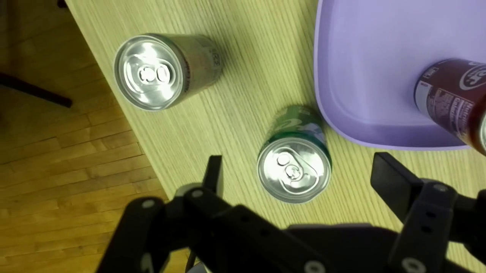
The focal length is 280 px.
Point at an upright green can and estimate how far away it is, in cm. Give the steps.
Location: (296, 132)
Edge pixels: (266, 140), (331, 171)
Size in the image = √((331 - 266)² + (171 - 140)²) = 72 px
Physical size ≈ 5.3 cm
Depth = focal length · physical size / size in the image = 280 · 5.3 / 72 = 20.6 cm
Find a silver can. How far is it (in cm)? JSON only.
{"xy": [171, 71], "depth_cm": 19.5}
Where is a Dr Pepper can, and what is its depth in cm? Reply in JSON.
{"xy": [452, 94], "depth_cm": 20.8}
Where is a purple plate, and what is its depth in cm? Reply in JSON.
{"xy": [364, 87], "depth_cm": 27.6}
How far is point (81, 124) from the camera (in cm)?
119.4
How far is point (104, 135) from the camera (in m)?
1.188
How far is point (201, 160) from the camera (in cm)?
33.7
